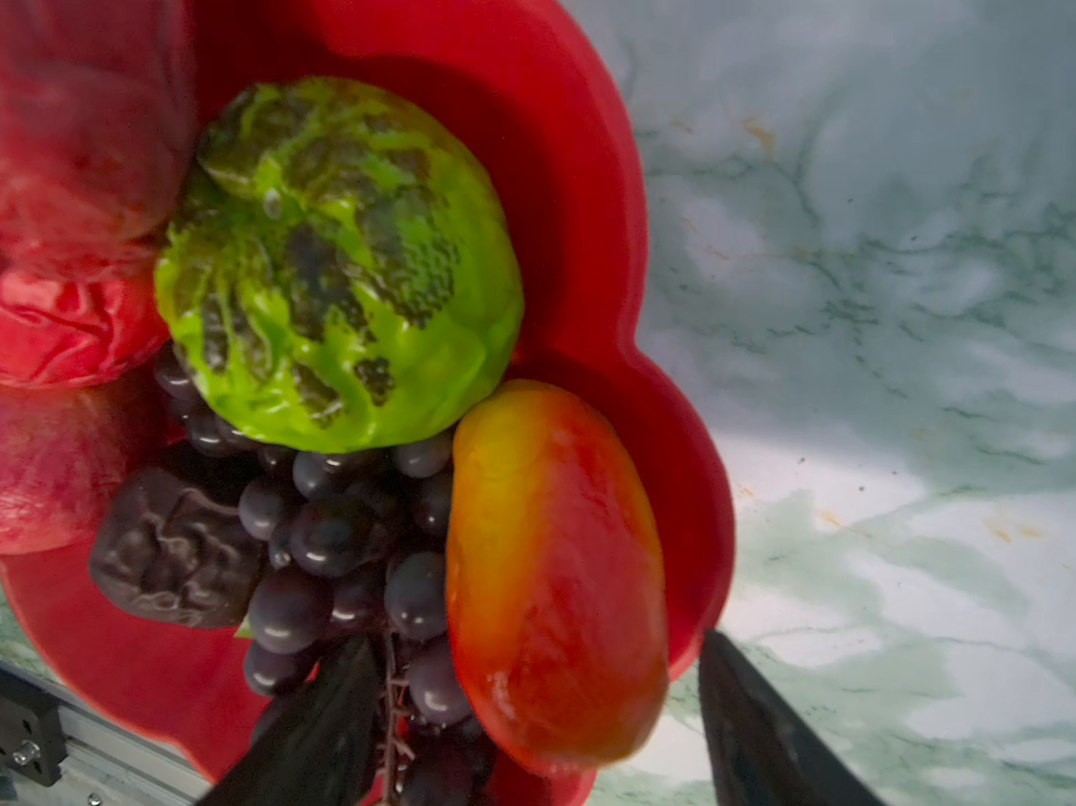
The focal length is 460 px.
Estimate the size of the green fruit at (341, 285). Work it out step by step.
Actual size ~ 6.6 cm
Edges: (291, 446), (400, 98)
Size in pixels = sqrt((400 - 291)**2 + (446 - 98)**2) = 365 px
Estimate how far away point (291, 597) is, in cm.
10.6
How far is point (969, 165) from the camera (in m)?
0.106
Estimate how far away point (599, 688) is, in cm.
7.3
